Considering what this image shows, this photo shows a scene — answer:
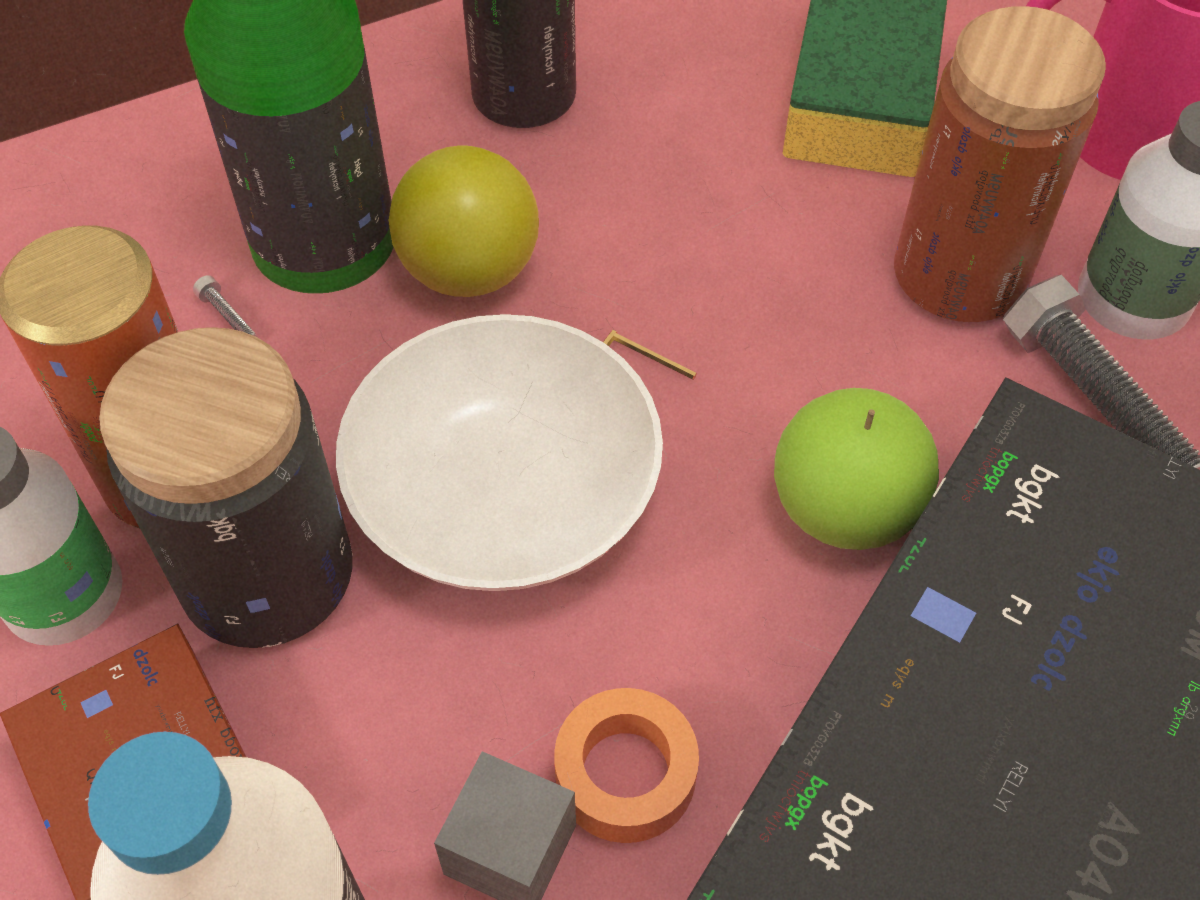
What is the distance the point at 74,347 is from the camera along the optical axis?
1.602 ft

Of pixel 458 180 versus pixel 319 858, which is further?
pixel 458 180

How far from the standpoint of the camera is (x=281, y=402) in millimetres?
481

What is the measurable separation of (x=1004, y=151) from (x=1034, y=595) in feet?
0.57

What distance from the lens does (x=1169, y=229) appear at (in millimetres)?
593

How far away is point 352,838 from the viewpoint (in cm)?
52.6

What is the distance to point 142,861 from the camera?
327mm

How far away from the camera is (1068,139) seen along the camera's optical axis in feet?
1.83

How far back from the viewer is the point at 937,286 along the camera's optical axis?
2.086 ft

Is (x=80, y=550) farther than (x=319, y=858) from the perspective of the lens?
Yes

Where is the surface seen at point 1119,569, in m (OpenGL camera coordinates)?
(0.190, -0.044, -0.527)

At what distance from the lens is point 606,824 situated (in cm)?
51.1

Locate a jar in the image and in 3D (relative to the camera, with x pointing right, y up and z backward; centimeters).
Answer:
[228,484], at (-12.1, -1.1, -47.0)

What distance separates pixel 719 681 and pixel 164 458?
226 mm

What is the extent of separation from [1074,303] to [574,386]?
221 millimetres

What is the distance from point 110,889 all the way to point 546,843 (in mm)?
167

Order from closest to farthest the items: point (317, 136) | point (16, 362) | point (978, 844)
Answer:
point (978, 844), point (317, 136), point (16, 362)

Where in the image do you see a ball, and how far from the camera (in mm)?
(463,221), 611 mm

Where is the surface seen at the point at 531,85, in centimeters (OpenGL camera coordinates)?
(-3.3, 17.6, -69.4)
